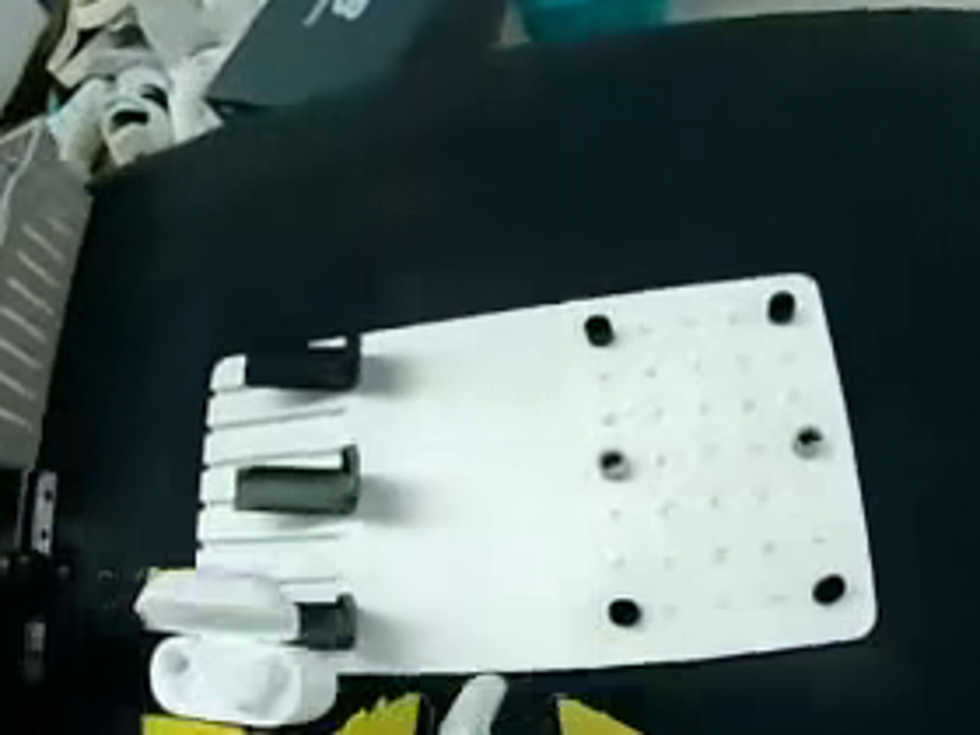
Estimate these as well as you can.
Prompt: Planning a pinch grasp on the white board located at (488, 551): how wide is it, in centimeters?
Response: 15.6

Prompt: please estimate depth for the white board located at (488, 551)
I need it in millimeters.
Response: 301

